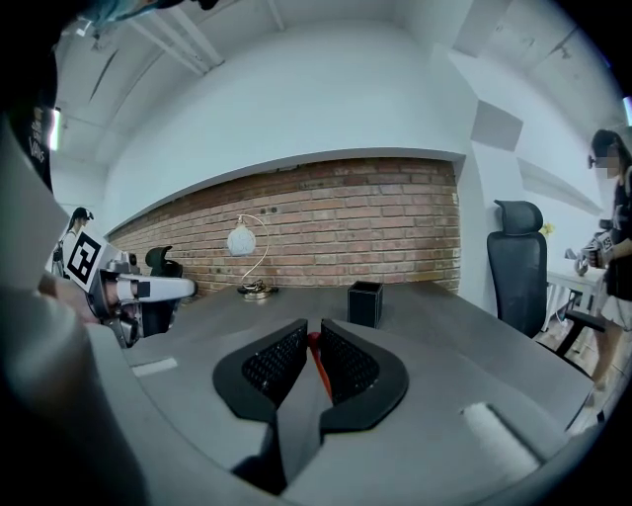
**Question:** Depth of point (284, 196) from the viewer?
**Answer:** Close to 79.6 centimeters.

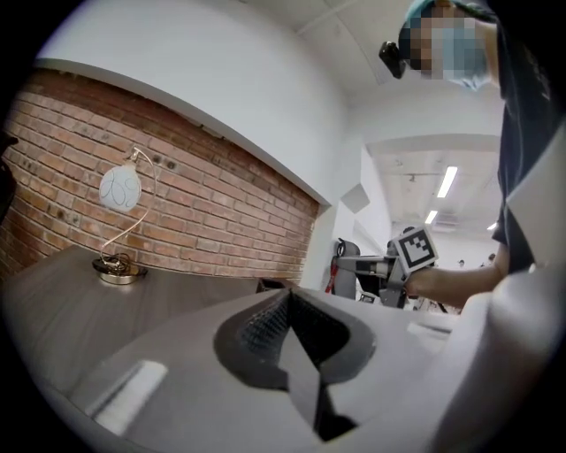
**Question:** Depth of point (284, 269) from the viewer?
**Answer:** Close to 94.0 centimeters.

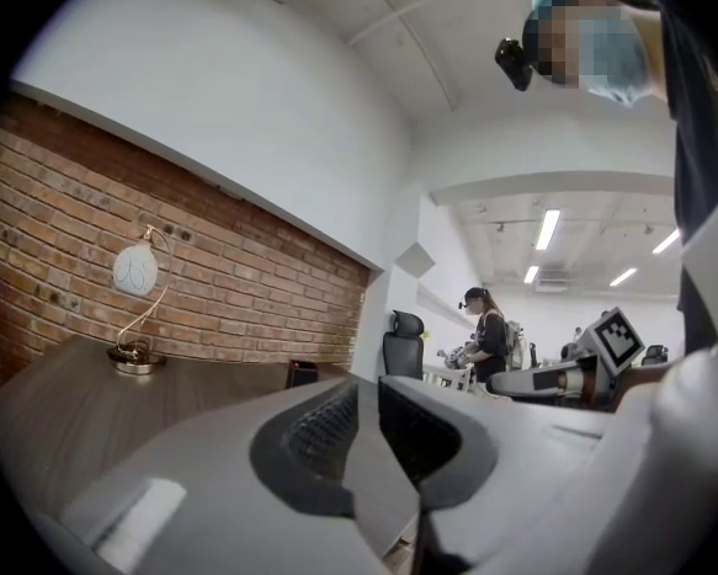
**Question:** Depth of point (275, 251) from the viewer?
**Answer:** Close to 82.3 centimeters.

